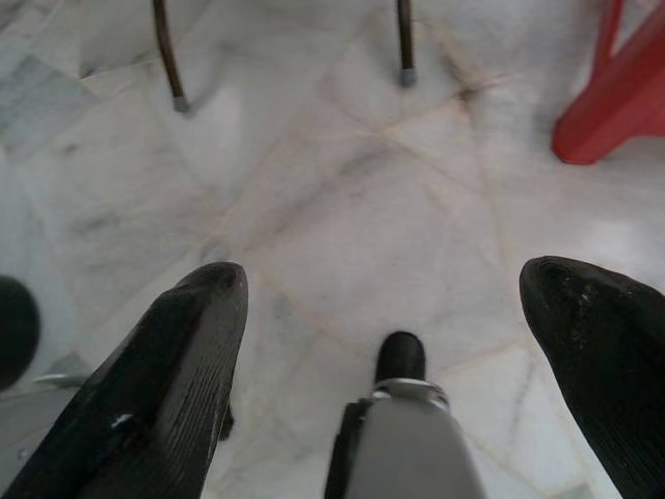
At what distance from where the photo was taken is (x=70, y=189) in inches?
32.53

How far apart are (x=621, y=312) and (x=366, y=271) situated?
1.928 ft

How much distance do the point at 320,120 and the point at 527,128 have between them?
328 millimetres

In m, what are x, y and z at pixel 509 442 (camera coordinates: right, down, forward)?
(0.242, 0.262, 0.578)

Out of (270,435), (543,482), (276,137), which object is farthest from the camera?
(276,137)

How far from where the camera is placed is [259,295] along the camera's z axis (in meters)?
0.683

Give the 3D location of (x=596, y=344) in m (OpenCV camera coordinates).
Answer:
(0.046, 0.016, 0.073)

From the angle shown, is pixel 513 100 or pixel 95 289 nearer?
pixel 513 100

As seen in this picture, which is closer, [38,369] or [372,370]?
[372,370]

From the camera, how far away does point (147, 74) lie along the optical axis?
0.820 meters

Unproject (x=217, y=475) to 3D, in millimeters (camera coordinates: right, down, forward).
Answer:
(-178, 348, 656)

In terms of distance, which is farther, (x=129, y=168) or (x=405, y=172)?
(x=129, y=168)

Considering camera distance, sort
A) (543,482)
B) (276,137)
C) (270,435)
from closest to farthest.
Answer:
(543,482), (270,435), (276,137)

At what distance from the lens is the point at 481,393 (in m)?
0.595

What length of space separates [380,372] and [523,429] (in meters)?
0.205

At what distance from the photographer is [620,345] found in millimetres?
67

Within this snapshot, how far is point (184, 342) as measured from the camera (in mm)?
66

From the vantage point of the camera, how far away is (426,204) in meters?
0.654

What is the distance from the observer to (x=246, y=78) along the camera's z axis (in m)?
0.778

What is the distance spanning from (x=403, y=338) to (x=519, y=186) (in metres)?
0.285

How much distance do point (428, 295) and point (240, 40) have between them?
1.944ft

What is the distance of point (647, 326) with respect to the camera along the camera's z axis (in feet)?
0.211

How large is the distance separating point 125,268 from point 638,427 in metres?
0.813
